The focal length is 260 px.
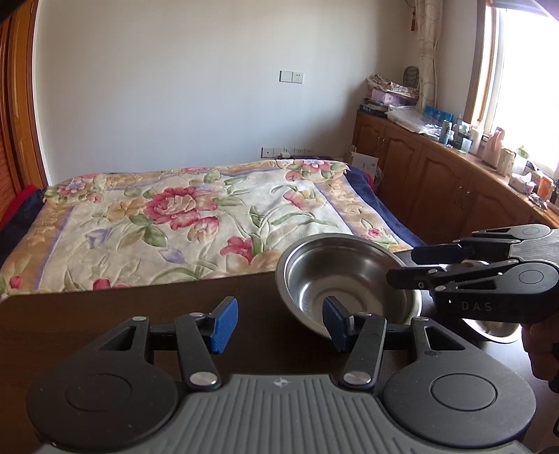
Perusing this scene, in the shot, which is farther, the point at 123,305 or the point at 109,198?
the point at 109,198

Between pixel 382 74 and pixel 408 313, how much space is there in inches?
85.16

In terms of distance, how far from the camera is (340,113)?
182.0 cm

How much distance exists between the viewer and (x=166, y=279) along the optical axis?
0.600 m

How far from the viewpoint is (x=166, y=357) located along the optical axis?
183mm

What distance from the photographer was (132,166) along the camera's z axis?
159.8 cm

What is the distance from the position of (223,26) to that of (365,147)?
4.479ft

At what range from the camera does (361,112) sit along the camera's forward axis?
177.8 cm

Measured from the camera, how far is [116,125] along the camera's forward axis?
1.383 metres

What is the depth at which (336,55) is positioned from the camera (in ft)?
4.976

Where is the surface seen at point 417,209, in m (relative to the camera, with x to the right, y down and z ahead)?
(0.817, -0.212, 1.432)

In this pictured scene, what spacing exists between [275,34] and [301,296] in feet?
6.003

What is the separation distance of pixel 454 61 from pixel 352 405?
206.8 centimetres

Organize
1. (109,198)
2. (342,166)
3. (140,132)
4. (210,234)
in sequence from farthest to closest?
(140,132)
(342,166)
(109,198)
(210,234)

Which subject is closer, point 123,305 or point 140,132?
point 123,305

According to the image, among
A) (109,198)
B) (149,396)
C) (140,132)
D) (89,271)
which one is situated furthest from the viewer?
(140,132)

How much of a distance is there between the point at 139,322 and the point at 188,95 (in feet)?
5.861

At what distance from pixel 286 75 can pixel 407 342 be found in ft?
6.203

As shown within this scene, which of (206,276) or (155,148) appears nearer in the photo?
(206,276)

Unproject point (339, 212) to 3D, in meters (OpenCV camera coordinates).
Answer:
(0.203, -0.114, 0.927)

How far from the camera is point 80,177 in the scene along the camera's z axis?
0.886 metres

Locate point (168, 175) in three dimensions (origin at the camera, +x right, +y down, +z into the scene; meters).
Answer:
(-0.492, -0.293, 1.026)

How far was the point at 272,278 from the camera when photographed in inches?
10.52
